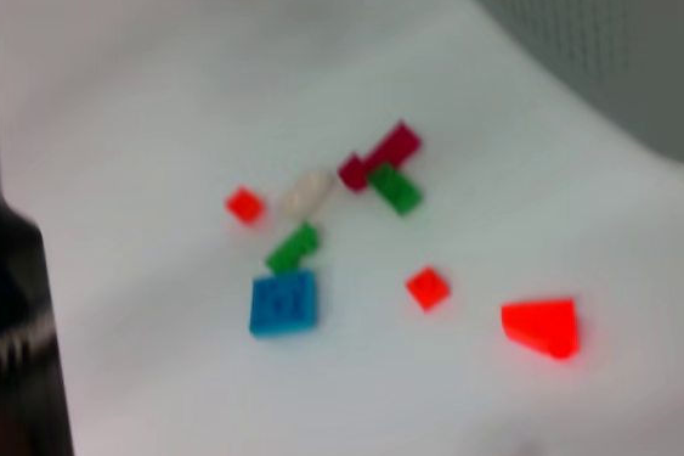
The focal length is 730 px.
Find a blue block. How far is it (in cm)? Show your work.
Position in the image: (284, 297)
Edges: (251, 307), (315, 299)
Size in pixels = √((315 − 251)² + (307 − 299)²) = 64 px
Physical size ≈ 3.4 cm
Depth = focal length × physical size ÷ size in pixels = 730 × 3.4 ÷ 64 = 38.8 cm
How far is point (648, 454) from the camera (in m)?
0.298
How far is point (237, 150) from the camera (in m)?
0.475
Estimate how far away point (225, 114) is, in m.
0.500
